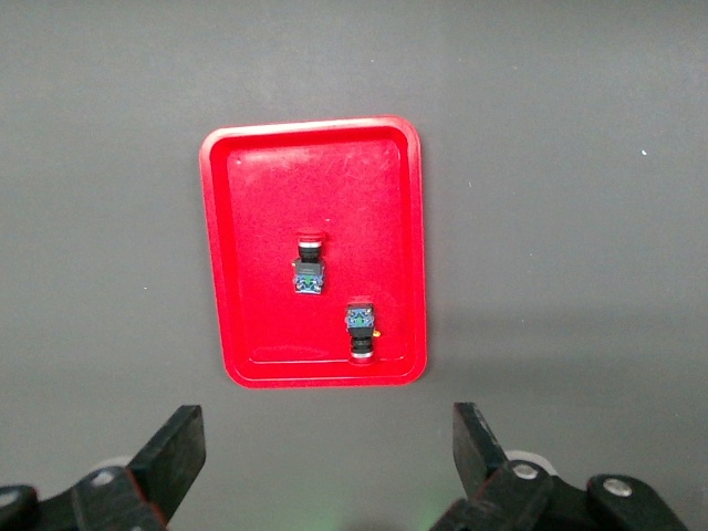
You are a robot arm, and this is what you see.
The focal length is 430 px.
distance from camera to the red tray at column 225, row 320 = 56.5 cm
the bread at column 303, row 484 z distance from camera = No bread visible
